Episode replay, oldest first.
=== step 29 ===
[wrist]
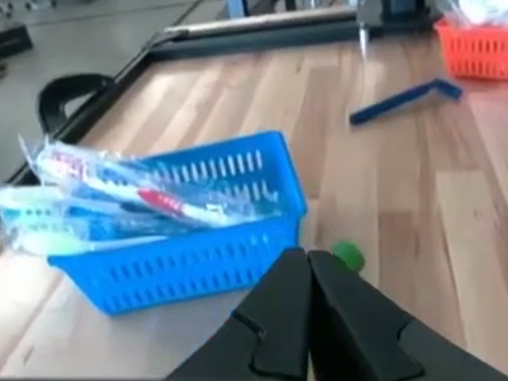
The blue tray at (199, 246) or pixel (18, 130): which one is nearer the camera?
the blue tray at (199, 246)
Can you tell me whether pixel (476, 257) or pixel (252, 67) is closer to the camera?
pixel (476, 257)
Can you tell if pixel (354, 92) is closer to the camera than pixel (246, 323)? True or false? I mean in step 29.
false
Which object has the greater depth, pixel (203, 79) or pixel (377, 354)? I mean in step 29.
pixel (203, 79)
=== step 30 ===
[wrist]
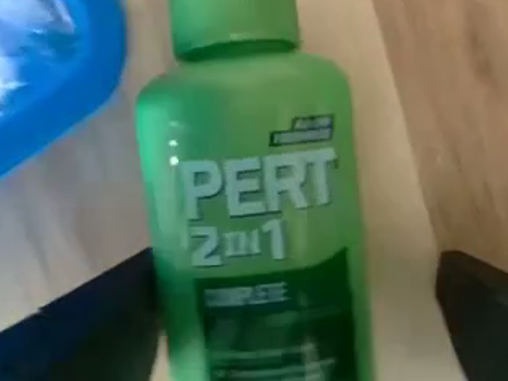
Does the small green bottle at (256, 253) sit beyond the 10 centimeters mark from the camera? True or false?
false
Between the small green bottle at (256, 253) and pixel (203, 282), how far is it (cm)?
1.0 centimeters
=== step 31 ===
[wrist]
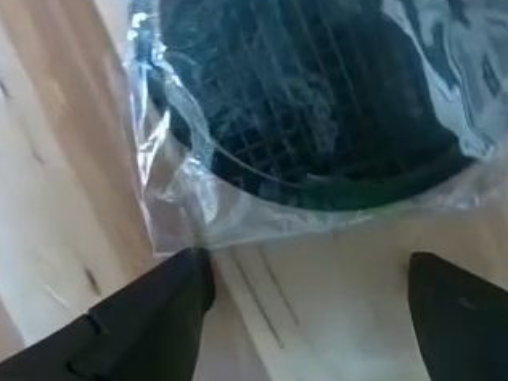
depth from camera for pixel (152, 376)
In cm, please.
7.3 centimeters
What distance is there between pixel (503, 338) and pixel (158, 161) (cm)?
6.6 centimeters
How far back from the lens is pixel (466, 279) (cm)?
8.8 centimeters
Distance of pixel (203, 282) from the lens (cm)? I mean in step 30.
8.2 centimeters
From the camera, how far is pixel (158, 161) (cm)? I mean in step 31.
10.1 centimeters
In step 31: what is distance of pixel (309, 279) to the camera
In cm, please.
10.8 centimeters
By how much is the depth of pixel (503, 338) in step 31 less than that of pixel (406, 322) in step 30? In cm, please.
4.0 centimeters
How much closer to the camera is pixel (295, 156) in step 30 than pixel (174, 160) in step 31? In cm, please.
2.0 centimeters
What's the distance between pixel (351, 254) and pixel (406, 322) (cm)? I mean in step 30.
3.3 centimeters
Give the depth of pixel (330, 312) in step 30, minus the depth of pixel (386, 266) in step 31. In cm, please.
-2.4 centimeters
